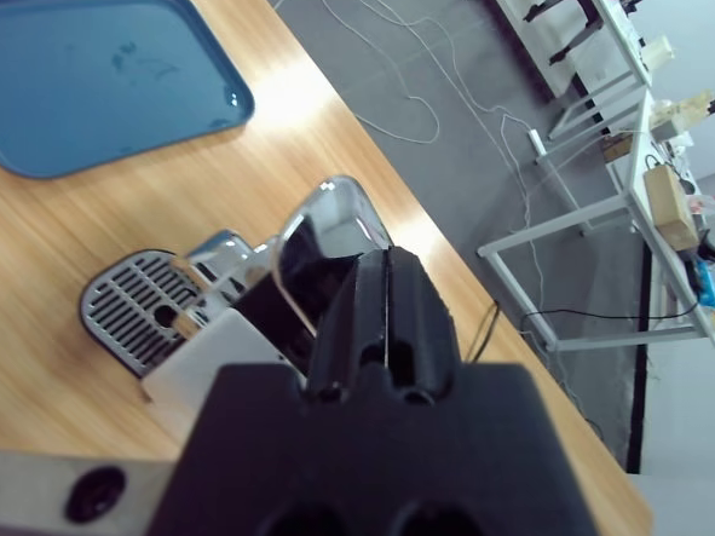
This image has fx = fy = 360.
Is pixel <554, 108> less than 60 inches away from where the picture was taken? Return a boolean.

False

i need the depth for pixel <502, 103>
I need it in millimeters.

2598 millimeters

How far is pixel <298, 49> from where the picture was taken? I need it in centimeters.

48.8 centimeters

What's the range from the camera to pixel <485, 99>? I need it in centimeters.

245.4 centimeters

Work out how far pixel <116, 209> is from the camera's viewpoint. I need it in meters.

0.308 meters

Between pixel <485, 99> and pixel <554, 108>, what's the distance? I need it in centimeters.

118.6 centimeters

